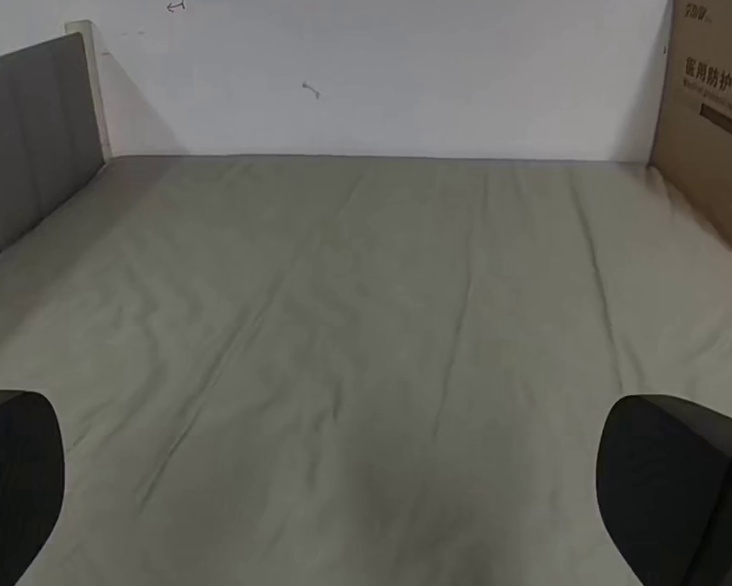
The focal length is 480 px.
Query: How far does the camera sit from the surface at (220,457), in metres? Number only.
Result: 0.50
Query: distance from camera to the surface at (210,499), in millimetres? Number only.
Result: 455
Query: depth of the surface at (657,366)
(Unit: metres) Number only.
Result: 0.59
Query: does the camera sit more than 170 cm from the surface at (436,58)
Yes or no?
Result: No
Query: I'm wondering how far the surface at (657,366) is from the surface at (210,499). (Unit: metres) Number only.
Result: 0.56
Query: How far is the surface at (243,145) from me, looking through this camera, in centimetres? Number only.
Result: 118
